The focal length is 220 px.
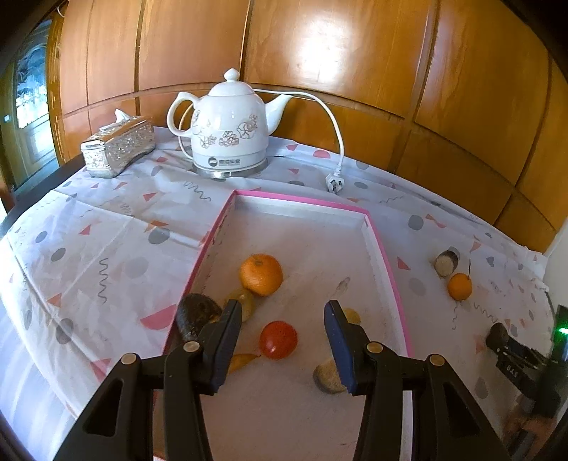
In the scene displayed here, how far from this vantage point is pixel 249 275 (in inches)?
7.09

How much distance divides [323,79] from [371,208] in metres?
0.294

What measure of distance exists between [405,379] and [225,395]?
0.417ft

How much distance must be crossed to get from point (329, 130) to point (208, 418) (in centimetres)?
51.6

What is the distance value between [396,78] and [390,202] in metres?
0.271

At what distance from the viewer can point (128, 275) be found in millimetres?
194

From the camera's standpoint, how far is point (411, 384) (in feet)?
0.197

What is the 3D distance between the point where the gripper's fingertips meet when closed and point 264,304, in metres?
0.067

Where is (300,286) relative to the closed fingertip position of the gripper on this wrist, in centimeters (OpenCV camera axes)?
(1.8, 0.5, 8.3)

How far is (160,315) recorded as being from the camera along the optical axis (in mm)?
171

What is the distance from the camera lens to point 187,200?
0.294 metres

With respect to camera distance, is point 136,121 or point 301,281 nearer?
point 301,281

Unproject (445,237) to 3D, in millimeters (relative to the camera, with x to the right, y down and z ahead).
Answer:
(301, -17, 319)

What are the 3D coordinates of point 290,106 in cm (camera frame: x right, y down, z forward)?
(1.9, -31.0, 40.8)

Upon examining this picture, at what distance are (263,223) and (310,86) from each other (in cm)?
33.4

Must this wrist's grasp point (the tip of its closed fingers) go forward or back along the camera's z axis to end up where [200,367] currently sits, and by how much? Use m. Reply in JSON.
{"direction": "back", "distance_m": 0.063}

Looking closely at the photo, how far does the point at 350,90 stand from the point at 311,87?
82 millimetres

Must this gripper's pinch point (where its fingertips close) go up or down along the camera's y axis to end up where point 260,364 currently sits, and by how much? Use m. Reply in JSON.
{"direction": "down", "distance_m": 0.057}

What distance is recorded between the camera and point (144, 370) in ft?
0.202

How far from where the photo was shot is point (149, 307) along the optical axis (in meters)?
0.174

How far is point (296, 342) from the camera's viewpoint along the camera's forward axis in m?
0.157

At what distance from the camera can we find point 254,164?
1.228 ft

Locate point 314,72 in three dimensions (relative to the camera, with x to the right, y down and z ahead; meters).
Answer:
(0.067, -0.364, 0.345)

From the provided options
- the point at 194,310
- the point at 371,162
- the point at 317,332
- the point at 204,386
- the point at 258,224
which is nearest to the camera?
the point at 204,386

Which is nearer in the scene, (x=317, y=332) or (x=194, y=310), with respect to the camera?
(x=194, y=310)

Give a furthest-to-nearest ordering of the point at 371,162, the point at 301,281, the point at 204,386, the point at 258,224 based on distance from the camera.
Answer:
the point at 371,162 > the point at 258,224 > the point at 301,281 > the point at 204,386

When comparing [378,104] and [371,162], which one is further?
[371,162]
